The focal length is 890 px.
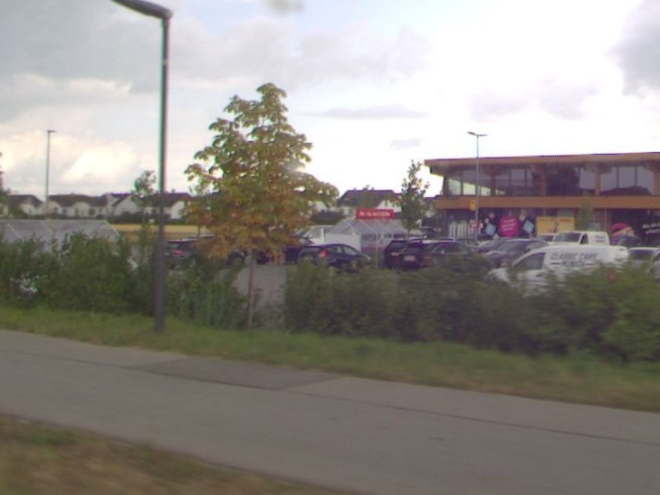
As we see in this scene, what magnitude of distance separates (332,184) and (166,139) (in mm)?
7548

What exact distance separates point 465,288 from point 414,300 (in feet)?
10.3

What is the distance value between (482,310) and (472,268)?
0.61 meters

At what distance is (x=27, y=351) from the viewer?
36.3ft

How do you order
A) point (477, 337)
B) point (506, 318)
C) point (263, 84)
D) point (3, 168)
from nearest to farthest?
point (477, 337) → point (506, 318) → point (263, 84) → point (3, 168)

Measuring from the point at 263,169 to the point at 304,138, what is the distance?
3.76 ft

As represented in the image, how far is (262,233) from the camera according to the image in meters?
17.8

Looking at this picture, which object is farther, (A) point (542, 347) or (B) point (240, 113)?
(B) point (240, 113)

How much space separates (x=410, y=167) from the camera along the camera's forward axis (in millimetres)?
41617

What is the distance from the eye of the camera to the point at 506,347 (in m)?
13.8

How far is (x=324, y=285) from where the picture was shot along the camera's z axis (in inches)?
622

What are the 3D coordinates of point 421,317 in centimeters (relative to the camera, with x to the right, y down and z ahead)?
(130, 94, 1257)

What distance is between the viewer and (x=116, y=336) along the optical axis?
11.9 metres

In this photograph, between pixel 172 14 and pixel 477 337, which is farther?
pixel 477 337

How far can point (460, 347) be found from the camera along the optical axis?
12.1m

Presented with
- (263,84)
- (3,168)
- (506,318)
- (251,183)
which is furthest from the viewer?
(3,168)

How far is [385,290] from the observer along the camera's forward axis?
14.2 m

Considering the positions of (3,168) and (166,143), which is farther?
(3,168)

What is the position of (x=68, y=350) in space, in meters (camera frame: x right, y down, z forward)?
(-2.91, 1.12, 11.08)

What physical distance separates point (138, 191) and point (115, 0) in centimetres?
7448

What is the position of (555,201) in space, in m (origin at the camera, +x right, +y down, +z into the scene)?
(18.71, -3.57, 72.22)

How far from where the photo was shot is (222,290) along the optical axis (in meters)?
18.3

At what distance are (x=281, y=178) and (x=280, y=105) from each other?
1756mm
